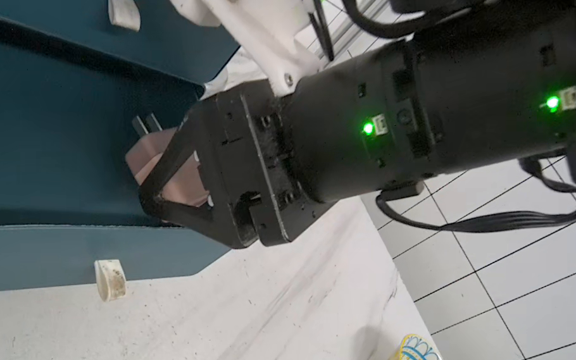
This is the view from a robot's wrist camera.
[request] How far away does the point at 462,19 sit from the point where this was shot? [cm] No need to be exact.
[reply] about 16 centimeters
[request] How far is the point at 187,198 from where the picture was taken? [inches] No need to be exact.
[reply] about 8 inches
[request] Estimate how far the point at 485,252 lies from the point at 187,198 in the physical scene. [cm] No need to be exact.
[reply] about 64 centimeters
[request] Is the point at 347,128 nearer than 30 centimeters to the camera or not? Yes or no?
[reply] yes
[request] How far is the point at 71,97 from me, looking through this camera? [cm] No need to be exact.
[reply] about 30 centimeters
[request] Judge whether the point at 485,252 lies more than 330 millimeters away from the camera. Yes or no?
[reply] yes
